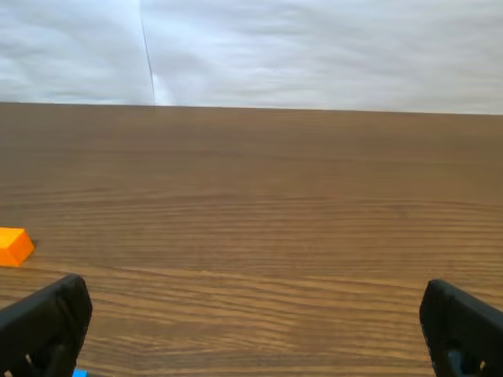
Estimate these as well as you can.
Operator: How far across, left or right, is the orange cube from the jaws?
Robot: Left by 23.3 cm
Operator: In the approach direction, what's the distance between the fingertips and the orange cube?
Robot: 17.8 cm
